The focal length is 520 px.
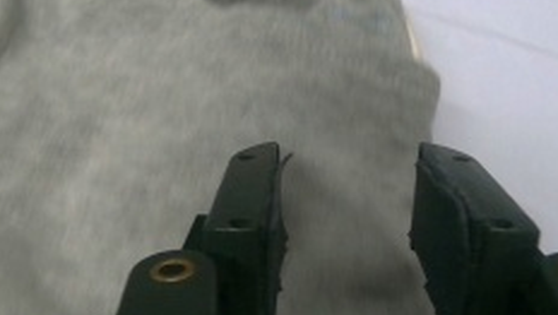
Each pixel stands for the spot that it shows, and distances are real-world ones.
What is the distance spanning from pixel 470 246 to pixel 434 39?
10.0cm

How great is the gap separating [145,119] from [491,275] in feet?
0.329

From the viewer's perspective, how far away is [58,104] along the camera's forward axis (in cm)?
15.1

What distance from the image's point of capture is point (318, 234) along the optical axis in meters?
0.116

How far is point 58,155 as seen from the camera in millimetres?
140

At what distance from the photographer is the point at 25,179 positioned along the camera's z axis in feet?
0.446

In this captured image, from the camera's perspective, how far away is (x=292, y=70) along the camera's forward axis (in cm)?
14.6

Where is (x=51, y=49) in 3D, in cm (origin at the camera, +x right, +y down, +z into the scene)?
(-7.0, -3.3, 16.6)

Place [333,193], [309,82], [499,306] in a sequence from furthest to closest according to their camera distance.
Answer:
[309,82] > [333,193] > [499,306]

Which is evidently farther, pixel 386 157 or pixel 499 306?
pixel 386 157

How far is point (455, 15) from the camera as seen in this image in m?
0.164

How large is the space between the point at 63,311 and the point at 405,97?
0.327 feet

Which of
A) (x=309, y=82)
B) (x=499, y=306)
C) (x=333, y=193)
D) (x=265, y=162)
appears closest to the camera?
(x=499, y=306)

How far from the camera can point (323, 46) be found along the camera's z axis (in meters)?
0.154

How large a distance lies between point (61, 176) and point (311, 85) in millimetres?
69

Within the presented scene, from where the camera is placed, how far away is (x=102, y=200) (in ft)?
0.424

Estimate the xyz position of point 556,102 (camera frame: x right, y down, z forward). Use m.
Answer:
(0.080, -0.016, 0.146)

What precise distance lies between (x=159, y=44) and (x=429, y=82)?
81 mm

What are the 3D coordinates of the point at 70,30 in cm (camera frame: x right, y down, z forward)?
(-6.5, -4.0, 16.9)

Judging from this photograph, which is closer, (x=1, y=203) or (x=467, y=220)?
(x=467, y=220)

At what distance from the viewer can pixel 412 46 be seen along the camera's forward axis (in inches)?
6.19

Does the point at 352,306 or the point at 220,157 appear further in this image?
the point at 220,157
